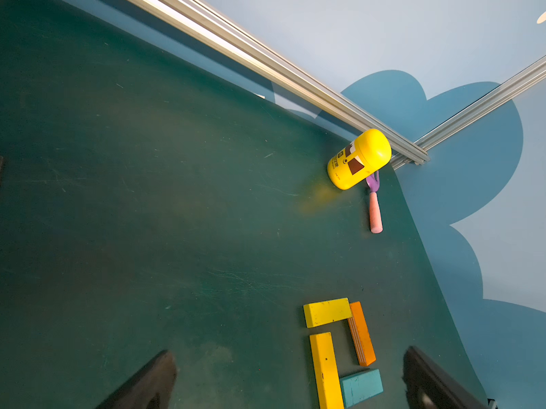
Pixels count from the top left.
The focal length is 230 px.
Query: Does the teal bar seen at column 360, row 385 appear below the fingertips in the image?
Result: Yes.
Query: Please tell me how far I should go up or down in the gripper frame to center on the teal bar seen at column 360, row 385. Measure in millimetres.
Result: Down 249 mm.
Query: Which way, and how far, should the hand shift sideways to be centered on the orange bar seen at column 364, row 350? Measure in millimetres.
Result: Right 115 mm.
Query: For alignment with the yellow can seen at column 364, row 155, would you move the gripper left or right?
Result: Right.
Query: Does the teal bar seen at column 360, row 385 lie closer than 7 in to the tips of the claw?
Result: No.
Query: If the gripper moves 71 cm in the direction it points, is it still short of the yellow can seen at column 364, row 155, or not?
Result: No.
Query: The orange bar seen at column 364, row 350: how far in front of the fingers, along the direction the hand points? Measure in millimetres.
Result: 163 mm.
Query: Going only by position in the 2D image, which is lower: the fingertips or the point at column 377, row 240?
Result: The fingertips.
